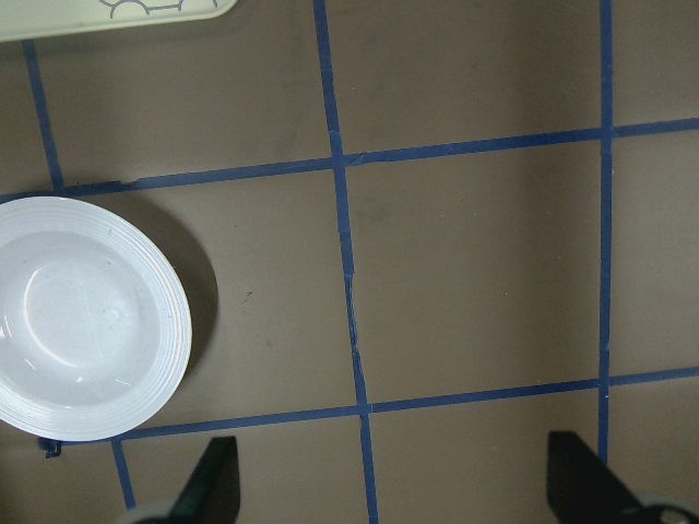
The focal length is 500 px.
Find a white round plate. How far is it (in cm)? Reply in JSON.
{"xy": [95, 324], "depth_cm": 46.0}
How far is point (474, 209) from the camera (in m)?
0.46
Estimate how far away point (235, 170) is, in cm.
44.2
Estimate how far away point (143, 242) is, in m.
0.42
